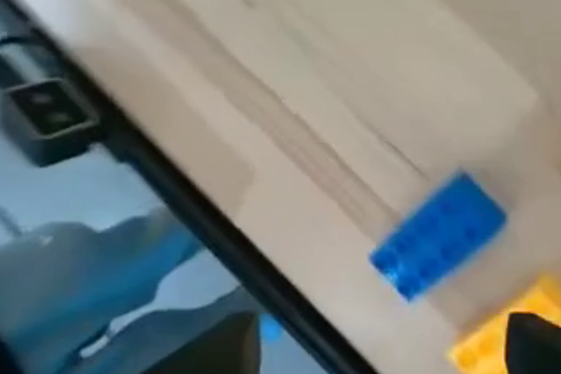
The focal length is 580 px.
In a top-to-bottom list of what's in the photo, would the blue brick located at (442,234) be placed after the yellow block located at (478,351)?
no
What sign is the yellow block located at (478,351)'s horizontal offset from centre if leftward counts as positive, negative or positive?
negative
